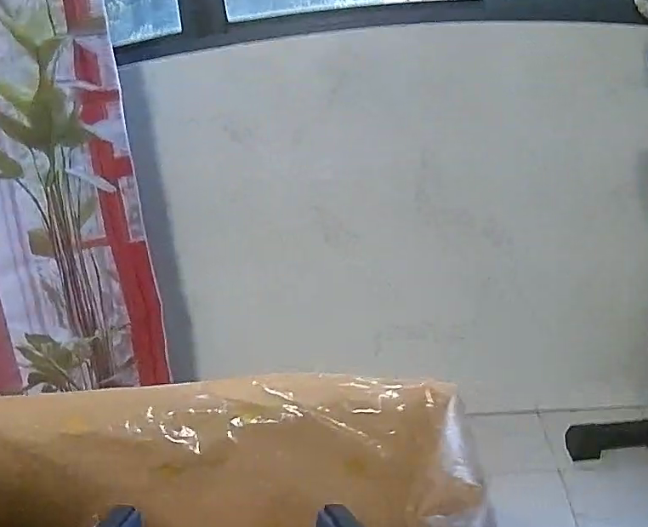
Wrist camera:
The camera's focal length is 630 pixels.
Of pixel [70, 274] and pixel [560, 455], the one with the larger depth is pixel [560, 455].
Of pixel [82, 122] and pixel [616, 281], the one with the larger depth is pixel [616, 281].
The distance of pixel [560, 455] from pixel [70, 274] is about 1.22 m.
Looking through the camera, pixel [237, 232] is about 1.61 m away.
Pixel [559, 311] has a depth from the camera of 1.58 m.
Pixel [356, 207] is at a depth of 1.57 m.
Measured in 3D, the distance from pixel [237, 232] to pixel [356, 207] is 0.31 m.
